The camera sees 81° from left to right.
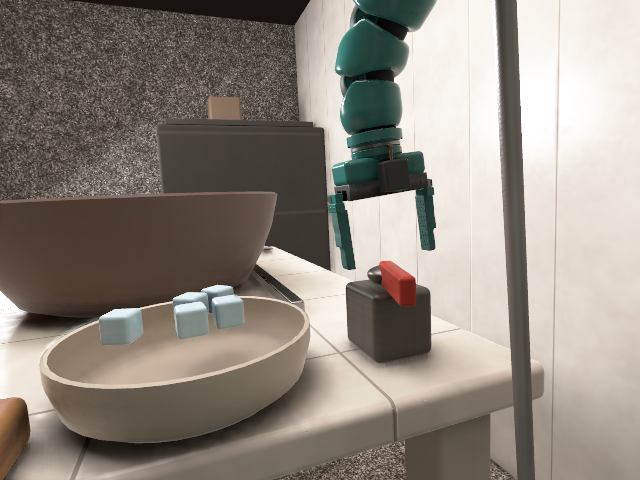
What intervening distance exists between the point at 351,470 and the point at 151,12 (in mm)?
3052

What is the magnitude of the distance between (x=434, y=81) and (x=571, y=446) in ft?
4.235

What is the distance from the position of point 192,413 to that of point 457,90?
1.376 meters

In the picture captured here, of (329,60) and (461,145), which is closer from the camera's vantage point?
(461,145)

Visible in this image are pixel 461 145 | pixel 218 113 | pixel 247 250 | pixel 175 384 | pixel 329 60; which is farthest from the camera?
pixel 218 113

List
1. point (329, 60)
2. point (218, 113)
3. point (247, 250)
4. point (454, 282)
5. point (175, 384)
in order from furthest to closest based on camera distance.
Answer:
point (218, 113) > point (329, 60) > point (454, 282) > point (247, 250) > point (175, 384)

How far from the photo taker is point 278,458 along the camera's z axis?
0.362 meters

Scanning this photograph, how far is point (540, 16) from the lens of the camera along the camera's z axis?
1.034 m

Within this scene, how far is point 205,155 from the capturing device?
2.329 metres

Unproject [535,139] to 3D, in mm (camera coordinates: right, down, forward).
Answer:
(617, -288, 1080)

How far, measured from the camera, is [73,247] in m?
0.651

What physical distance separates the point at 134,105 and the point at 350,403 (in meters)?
2.870

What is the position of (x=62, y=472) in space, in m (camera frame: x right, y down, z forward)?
(-0.220, 0.199, 0.322)

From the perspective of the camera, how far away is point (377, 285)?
53.6cm

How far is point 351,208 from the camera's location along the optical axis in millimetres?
2285

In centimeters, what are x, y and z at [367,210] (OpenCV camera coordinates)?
(26.3, -16.3, 209.1)

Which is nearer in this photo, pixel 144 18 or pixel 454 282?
pixel 454 282

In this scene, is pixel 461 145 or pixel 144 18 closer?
pixel 461 145

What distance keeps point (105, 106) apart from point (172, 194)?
243.2cm

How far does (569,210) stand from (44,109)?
300.4 cm

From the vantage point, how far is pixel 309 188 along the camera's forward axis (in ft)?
8.457

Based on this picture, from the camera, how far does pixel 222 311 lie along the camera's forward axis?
445 mm

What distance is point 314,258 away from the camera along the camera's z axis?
2633mm
